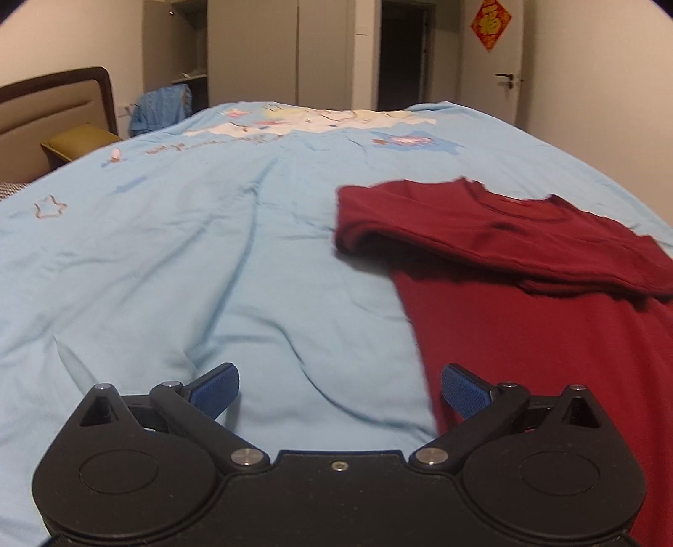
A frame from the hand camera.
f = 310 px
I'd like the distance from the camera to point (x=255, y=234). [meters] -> 0.30 m
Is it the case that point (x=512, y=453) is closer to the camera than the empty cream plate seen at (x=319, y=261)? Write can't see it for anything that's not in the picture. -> can't see it
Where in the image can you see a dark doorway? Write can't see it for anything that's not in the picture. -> (x=401, y=55)
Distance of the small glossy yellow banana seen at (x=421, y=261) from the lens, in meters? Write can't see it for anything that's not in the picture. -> can't see it
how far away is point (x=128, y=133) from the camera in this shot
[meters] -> 1.87 m
